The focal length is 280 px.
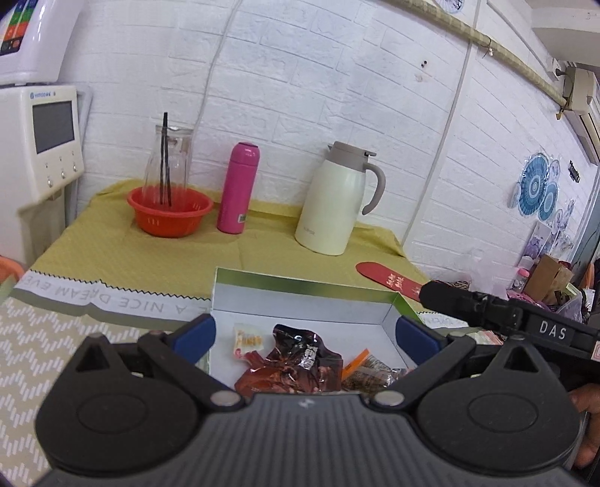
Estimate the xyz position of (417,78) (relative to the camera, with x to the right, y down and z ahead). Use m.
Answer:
(0.305, -0.482, 0.637)

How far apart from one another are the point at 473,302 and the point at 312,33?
26.34 inches

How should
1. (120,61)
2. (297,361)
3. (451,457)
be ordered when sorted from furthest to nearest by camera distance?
(120,61)
(297,361)
(451,457)

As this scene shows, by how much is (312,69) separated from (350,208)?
0.352m

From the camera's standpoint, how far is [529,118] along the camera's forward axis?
795 millimetres

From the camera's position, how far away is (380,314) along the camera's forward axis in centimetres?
43.4

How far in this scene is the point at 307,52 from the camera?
54.4 centimetres

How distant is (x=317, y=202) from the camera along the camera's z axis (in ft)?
2.082

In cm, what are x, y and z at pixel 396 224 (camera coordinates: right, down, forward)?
(27.4, -7.6, 84.4)

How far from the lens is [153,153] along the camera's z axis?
44.1 cm

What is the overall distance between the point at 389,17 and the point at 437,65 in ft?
0.670

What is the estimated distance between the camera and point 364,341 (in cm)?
40.0

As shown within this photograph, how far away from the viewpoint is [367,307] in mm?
421

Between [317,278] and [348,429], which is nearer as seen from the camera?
[348,429]

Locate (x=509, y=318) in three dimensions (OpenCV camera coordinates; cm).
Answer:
(11.8, 4.1, 12.9)

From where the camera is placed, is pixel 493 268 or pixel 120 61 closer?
pixel 120 61

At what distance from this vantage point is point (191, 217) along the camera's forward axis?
0.491 meters

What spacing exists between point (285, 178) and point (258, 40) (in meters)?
0.357

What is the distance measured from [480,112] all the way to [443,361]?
98.4 cm

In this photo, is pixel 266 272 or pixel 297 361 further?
pixel 266 272

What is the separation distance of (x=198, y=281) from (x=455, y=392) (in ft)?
1.344

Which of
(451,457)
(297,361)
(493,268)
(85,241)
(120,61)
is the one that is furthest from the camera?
(493,268)

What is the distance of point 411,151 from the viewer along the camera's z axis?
0.741m
